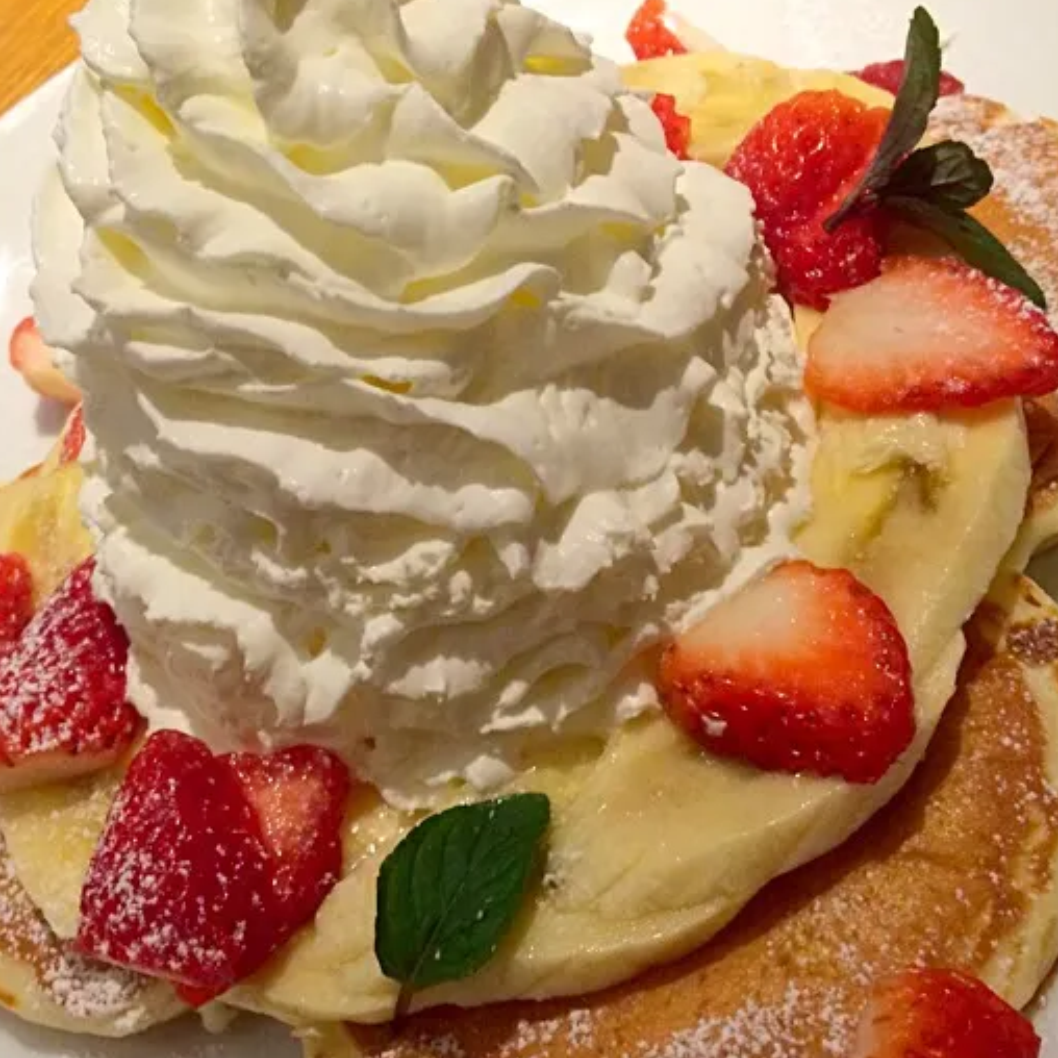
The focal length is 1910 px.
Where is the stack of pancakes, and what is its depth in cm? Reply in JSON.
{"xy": [665, 834], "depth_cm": 20.7}
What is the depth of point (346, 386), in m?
0.19
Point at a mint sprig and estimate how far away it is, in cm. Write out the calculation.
Location: (934, 173)
Edges: (911, 13), (1038, 307)
Size in the image = √((1038 − 911)² + (307 − 13)²) = 320 px
Actual size ≈ 3.9 cm
Depth = focal length × actual size / size in the image = 1910 × 3.9 / 320 = 23.3 cm
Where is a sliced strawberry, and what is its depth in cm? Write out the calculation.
Location: (213, 861)
Edges: (98, 956), (332, 754)
Size in the image = √((332 − 98)² + (956 − 754)²) = 309 px
Actual size ≈ 3.4 cm
Depth = focal length × actual size / size in the image = 1910 × 3.4 / 309 = 21.0 cm
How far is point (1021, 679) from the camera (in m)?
0.22
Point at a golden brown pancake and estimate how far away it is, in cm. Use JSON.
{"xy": [763, 971], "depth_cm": 21.0}
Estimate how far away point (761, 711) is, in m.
0.20
